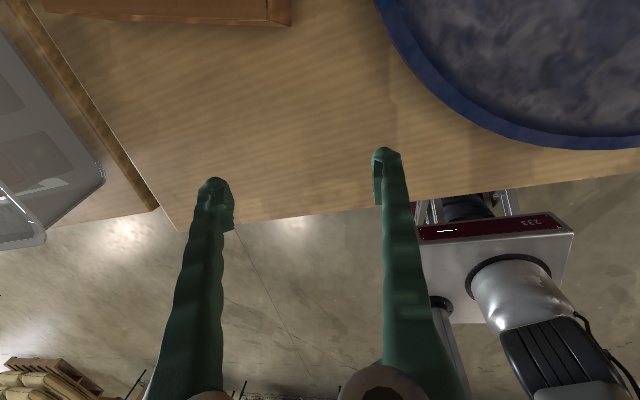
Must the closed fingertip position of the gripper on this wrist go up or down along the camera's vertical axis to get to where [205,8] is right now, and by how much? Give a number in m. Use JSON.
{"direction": "up", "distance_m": 0.207}

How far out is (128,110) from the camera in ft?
1.58

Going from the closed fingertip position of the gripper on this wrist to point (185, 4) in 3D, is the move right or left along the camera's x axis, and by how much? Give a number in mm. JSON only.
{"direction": "left", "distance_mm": 144}

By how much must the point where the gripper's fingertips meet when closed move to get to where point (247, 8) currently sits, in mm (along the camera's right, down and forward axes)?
(-69, -202, 108)

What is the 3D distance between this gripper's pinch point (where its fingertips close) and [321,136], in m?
0.29

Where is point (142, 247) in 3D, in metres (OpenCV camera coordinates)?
(-1.527, 0.409, 2.128)

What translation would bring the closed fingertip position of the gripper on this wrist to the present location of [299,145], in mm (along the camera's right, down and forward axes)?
(-25, -87, 291)

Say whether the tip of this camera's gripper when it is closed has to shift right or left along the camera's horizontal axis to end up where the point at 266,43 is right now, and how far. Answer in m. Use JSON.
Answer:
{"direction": "left", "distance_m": 0.071}

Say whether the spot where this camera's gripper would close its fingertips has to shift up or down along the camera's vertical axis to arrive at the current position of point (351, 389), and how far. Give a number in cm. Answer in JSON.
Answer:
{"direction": "down", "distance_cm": 5.2}

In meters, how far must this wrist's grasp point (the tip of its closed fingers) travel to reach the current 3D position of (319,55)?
0.30

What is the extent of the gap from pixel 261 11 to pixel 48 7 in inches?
11.05

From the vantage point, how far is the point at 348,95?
0.41m

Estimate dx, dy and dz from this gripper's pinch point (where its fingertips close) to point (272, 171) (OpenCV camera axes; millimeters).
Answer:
(-83, -42, 328)

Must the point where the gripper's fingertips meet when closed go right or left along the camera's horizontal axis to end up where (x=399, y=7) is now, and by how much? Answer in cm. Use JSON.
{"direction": "right", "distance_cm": 11.0}

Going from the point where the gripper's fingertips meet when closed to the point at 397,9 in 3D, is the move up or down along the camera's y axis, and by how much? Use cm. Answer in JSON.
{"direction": "up", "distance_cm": 21.7}

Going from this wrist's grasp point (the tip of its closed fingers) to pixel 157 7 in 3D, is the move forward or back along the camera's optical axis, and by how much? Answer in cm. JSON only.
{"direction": "forward", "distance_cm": 12.2}

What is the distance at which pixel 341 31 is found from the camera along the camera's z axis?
1.192 feet

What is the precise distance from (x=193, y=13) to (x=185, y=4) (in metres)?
0.01

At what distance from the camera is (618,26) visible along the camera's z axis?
288 mm
